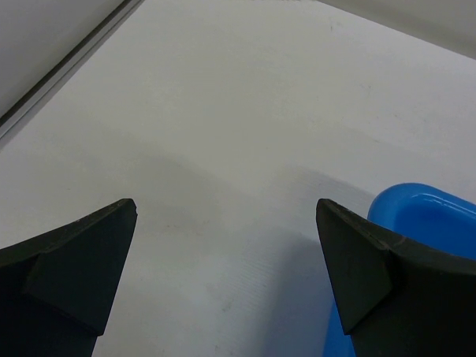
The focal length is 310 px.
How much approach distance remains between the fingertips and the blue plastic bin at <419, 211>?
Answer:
Approximately 3.8 centimeters.
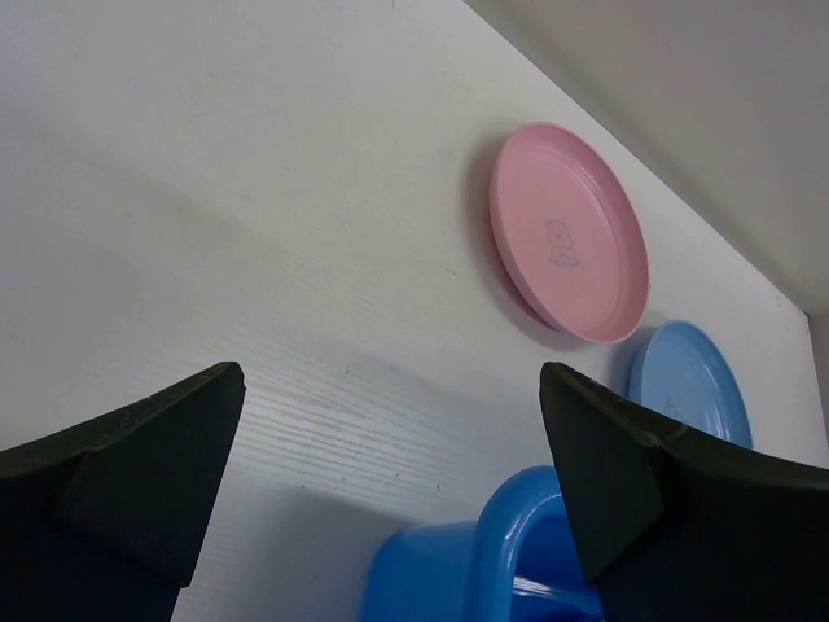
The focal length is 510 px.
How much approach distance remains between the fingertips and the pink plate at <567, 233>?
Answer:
Approximately 26.1 centimeters.
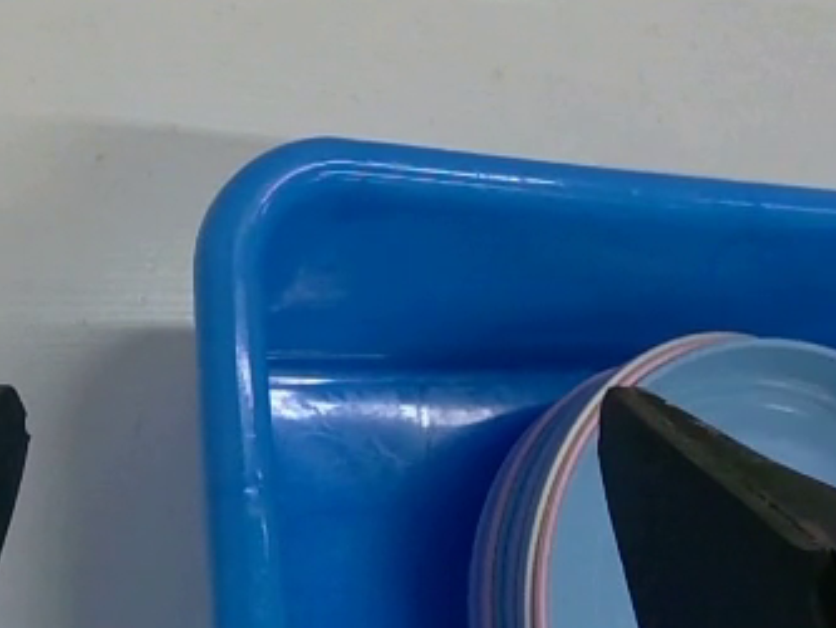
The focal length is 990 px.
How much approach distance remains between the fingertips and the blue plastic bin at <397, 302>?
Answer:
Approximately 14.2 centimeters.
